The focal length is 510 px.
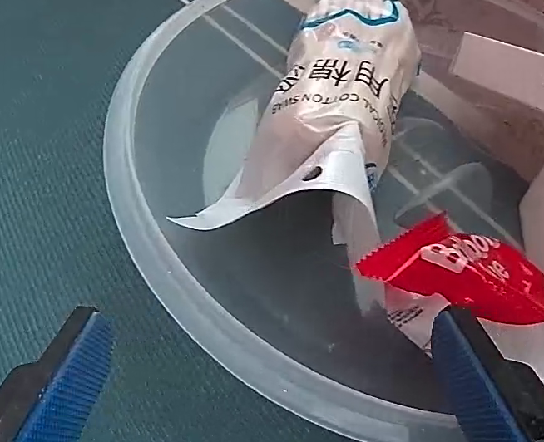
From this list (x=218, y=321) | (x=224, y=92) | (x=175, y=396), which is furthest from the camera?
(x=224, y=92)

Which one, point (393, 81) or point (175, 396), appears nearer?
point (175, 396)

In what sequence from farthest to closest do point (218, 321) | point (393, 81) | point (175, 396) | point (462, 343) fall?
point (393, 81) → point (175, 396) → point (218, 321) → point (462, 343)

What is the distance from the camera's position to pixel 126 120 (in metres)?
0.15

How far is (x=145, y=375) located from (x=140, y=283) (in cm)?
3.1

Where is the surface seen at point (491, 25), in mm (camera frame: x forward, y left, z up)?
(231, -113, 98)

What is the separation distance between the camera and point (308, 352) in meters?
0.15

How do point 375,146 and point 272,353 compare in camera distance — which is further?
point 375,146

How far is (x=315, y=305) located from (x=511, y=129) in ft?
0.43

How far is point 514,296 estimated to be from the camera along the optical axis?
0.379ft

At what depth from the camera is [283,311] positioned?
156mm

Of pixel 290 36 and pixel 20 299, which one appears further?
pixel 290 36

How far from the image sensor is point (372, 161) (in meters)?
0.15

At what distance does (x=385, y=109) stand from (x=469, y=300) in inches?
2.65

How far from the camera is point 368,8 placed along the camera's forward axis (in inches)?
7.18

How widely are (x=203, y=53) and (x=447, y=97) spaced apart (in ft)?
0.38

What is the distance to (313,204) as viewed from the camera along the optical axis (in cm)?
18.1

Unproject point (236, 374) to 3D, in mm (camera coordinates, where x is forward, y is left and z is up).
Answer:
(112, 8, -35)

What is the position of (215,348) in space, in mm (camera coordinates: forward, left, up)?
(115, 13, -29)

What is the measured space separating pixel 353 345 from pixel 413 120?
0.11 meters

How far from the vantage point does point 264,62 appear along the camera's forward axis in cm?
22.7

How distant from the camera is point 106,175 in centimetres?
14.3

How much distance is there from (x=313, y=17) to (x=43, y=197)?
123 mm
